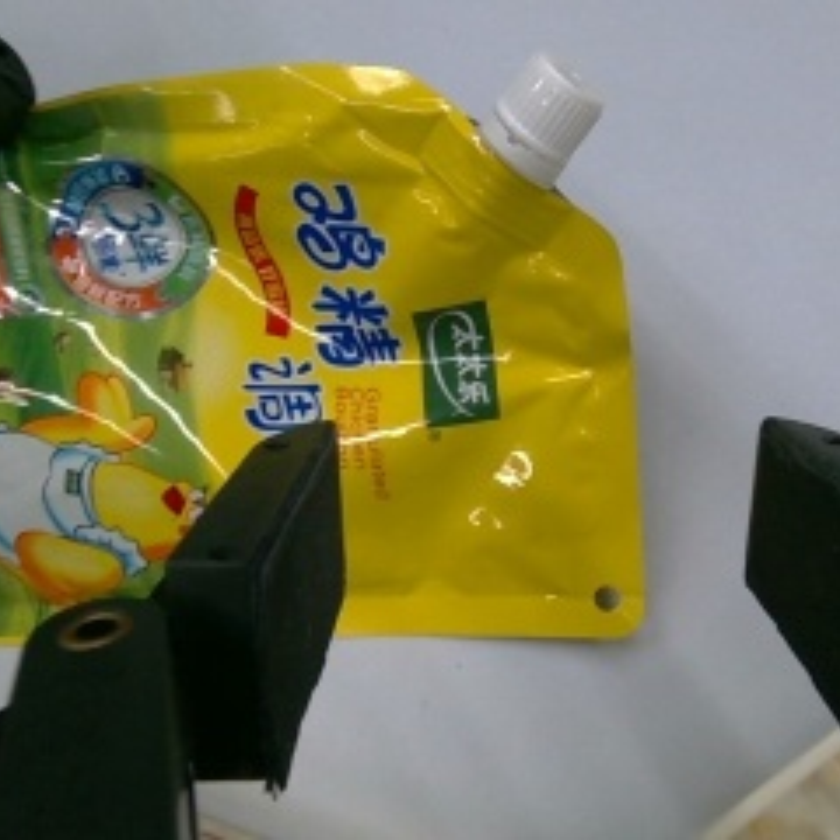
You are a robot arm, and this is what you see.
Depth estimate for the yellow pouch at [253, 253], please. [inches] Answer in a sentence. The distance between the lens and the yellow pouch at [253, 253] is 7.3 in.
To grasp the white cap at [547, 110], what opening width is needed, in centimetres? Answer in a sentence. Measured across, the white cap at [547, 110] comes to 1.9 cm.
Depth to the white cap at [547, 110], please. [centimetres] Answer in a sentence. Seen from the camera, the white cap at [547, 110] lies at a depth of 16.3 cm.
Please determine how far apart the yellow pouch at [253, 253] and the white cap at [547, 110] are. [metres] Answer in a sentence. A string stretched from the yellow pouch at [253, 253] to the white cap at [547, 110] would measure 0.078 m.
